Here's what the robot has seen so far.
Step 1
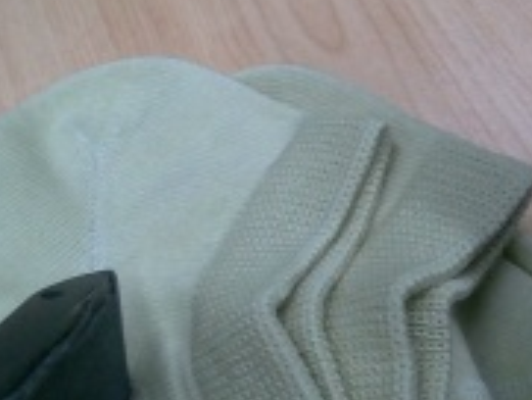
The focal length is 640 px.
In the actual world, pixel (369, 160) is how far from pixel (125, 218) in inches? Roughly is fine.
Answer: 2
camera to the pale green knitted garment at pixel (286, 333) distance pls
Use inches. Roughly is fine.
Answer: 4
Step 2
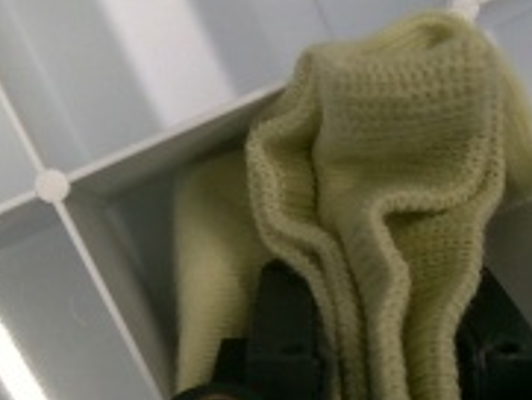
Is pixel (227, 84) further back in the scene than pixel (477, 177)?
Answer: Yes.
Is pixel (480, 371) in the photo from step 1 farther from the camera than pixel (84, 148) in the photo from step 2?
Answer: No.
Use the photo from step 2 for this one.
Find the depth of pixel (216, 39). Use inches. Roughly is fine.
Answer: 5
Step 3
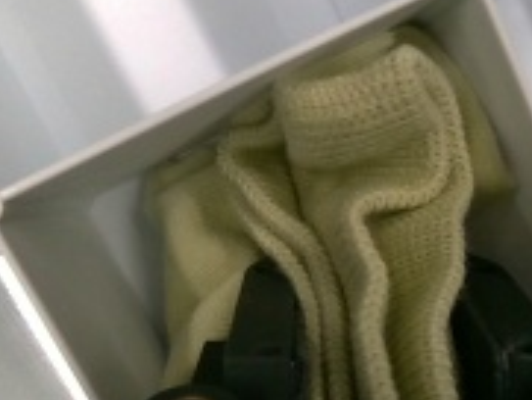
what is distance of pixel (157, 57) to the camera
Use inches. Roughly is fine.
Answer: 5
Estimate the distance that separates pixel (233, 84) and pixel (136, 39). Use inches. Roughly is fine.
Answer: 2
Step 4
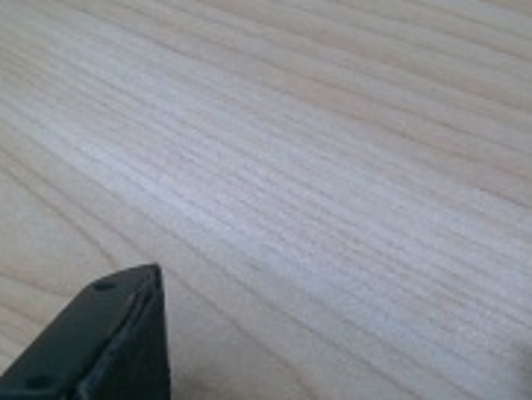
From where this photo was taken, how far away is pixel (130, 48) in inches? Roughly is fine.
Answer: 6
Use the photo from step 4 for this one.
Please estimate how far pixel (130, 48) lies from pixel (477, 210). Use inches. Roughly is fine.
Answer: 3
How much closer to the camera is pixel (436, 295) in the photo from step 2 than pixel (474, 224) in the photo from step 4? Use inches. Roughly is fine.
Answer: 2
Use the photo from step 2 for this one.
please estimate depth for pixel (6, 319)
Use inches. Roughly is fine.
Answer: 5
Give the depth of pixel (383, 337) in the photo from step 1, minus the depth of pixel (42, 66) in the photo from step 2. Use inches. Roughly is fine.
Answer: -2
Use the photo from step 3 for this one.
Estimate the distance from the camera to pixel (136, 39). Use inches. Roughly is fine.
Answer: 5
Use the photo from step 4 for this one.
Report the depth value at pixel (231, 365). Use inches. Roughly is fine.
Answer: 4
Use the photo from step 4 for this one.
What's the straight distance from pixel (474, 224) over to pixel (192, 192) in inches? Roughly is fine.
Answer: 2
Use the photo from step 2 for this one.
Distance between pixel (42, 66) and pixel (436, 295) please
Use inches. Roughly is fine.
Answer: 4
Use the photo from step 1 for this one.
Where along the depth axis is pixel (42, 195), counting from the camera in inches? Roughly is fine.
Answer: 5
